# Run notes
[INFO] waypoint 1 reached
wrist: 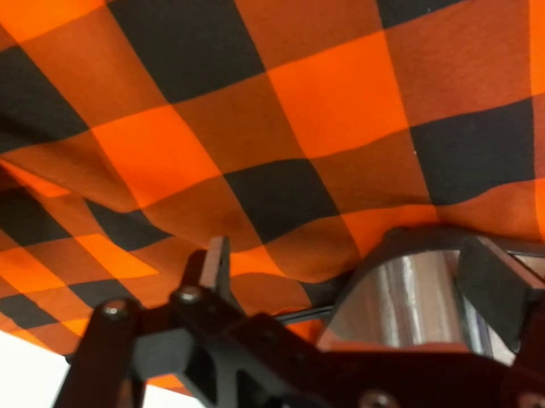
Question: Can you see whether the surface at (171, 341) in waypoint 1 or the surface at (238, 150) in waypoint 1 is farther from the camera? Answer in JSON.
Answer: {"result": "surface at (238, 150) in waypoint 1"}

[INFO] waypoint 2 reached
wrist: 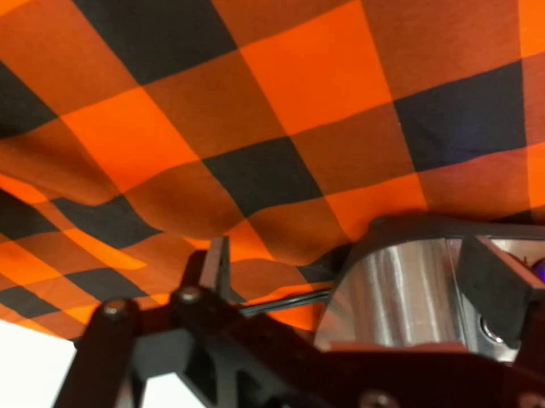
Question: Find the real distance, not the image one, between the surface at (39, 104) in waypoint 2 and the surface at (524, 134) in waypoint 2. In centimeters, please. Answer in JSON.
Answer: {"result_cm": 17.8}

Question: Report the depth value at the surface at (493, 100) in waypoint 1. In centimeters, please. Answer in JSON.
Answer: {"result_cm": 14.1}

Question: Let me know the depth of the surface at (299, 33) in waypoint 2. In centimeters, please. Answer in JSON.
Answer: {"result_cm": 12.6}

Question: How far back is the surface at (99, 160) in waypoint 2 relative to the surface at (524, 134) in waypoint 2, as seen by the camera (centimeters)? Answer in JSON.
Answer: {"result_cm": 2.7}

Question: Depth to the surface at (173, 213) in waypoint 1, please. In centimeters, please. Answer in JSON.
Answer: {"result_cm": 19.3}

